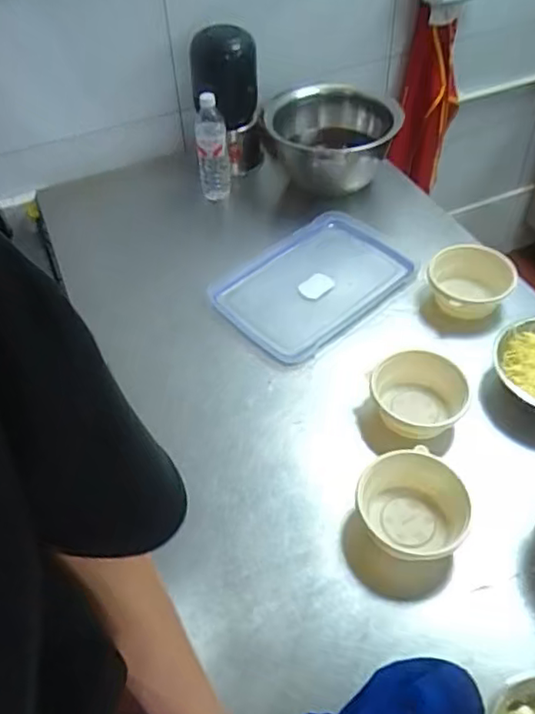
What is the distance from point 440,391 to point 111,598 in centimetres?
65.7

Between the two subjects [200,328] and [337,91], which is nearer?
[200,328]

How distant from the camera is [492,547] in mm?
1091

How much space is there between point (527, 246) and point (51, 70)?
175.3 cm

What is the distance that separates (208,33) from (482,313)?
813mm

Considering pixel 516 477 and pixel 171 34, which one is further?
pixel 171 34

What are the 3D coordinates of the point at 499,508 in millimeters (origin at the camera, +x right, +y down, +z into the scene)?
(413, 270, 1116)

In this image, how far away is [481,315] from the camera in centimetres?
105.2

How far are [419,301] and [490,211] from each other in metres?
1.26

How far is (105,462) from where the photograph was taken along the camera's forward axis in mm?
351

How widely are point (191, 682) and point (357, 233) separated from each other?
936 millimetres

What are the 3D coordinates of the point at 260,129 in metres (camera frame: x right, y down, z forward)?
(-0.015, -0.537, 1.437)

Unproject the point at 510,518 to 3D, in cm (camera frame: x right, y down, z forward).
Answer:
(42.9, 28.5, 110.5)

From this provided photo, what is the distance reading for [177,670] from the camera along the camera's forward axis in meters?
0.46

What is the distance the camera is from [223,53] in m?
1.27

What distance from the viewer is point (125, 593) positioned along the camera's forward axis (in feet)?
1.45

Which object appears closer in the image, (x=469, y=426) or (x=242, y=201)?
(x=469, y=426)

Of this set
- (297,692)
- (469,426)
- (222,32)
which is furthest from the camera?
(222,32)

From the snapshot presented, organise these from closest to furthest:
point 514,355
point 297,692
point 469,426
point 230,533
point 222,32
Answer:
point 297,692
point 230,533
point 514,355
point 469,426
point 222,32

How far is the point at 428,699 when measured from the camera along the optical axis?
26.84 inches

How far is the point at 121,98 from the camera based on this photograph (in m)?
1.48

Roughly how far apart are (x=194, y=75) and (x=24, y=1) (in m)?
0.39

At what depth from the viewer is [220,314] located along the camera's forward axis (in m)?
1.11
